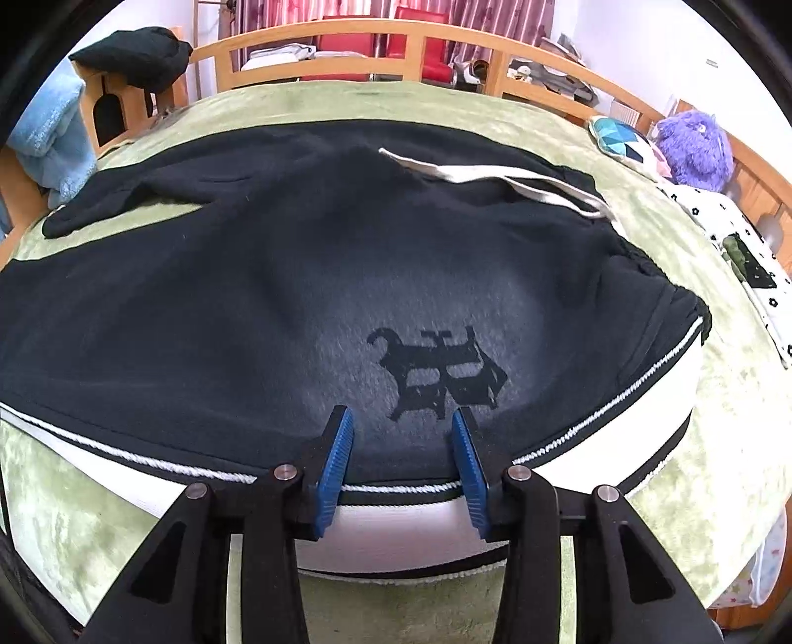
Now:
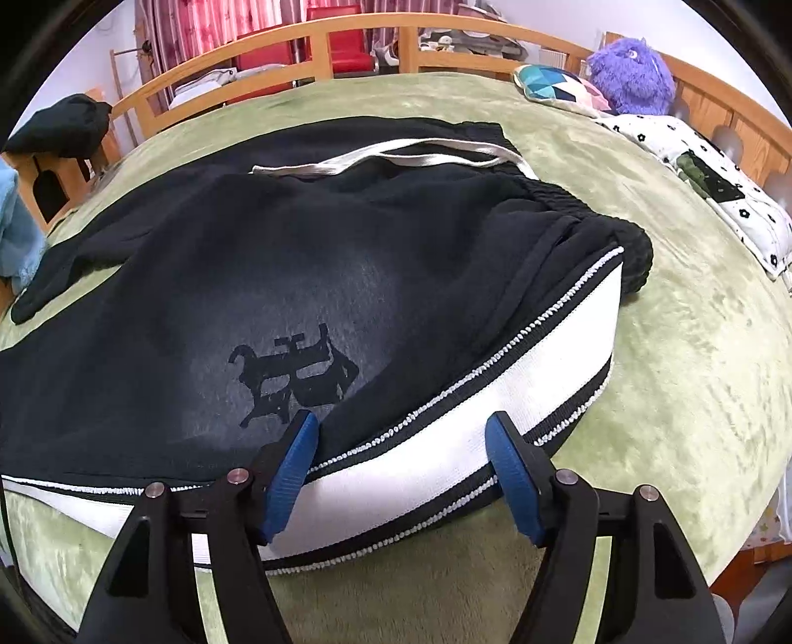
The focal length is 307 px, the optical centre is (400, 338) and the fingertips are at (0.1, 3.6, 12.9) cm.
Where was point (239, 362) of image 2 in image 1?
[380, 345]
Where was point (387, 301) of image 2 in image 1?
[530, 319]
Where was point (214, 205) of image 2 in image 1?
[338, 173]
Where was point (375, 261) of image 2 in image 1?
[513, 279]
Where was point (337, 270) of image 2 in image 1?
[478, 278]
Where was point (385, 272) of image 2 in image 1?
[524, 292]
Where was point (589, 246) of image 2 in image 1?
[687, 313]
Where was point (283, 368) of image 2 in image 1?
[432, 362]
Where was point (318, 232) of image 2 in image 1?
[453, 235]
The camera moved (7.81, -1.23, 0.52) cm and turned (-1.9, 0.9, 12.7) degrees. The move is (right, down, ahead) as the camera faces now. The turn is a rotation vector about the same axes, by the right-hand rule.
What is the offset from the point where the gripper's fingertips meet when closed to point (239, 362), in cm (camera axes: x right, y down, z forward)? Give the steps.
In image 1: (380, 345)
Lens distortion: too large to triangulate
Estimated depth ≈ 15.4 cm
Right of the camera ≈ -9.0 cm
Down from the camera ≈ 1.4 cm
From the fingertips = (right, down, depth) - fingertips = (-9.0, 1.4, 15.4) - (0.1, 3.6, 12.9) = (-9.1, -2.2, 2.5) cm
Would closing now pinch that exact spot? no
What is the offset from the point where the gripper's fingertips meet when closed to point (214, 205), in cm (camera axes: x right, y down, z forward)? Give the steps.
In image 1: (338, 173)
Lens distortion: too large to triangulate
Estimated depth ≈ 19.8 cm
Right of the camera ≈ -15.1 cm
Down from the camera ≈ -10.8 cm
From the fingertips = (right, down, depth) - fingertips = (-15.1, -10.8, 19.8) - (0.1, 3.6, 12.9) = (-15.2, -14.4, 6.9) cm
Would closing now pinch that exact spot? no
